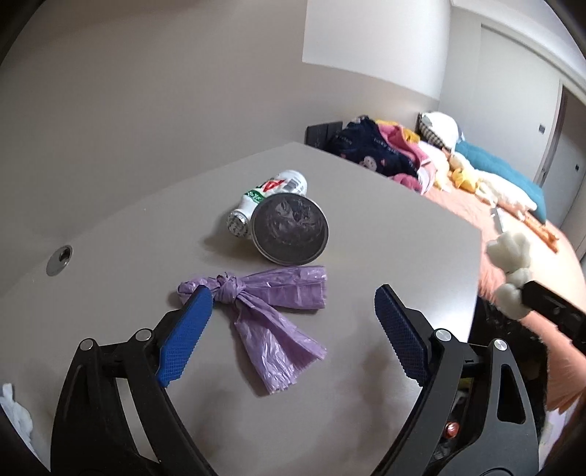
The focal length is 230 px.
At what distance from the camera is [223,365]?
15.7 cm

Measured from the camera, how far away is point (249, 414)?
12.8cm

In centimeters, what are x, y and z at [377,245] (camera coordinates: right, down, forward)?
(10.9, 1.6, 28.2)

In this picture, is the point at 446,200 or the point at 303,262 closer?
the point at 303,262

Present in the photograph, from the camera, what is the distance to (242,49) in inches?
12.08

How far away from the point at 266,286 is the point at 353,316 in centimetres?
8.9

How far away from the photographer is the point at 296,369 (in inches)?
6.33

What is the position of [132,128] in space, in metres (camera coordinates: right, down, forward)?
(-0.249, -0.160, 0.254)

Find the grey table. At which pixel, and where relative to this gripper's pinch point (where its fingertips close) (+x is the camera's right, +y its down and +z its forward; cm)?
(384, 220), offset (13.8, -5.4, 19.5)

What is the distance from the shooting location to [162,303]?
0.634 ft

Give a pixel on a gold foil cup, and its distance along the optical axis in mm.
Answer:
[290,229], 229 mm

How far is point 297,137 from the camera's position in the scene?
564 millimetres

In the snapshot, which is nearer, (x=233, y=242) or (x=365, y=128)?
(x=233, y=242)

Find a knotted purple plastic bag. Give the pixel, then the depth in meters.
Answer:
(271, 303), 0.202 meters

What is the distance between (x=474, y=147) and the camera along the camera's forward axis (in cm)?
139.6

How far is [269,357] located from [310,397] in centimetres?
4.8

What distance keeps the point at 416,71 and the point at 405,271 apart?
144.5cm

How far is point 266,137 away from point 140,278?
15.81 inches

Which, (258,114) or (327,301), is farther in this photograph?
(258,114)

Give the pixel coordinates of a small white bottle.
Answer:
(271, 192)

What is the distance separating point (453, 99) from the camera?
1.83 metres
